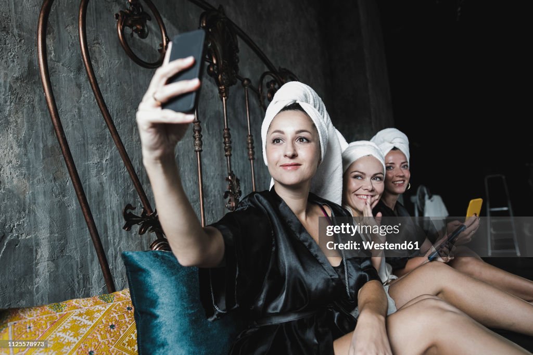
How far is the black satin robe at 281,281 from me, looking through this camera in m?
1.27
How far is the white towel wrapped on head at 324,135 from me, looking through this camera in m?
1.50
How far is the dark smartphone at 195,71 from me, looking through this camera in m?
0.85
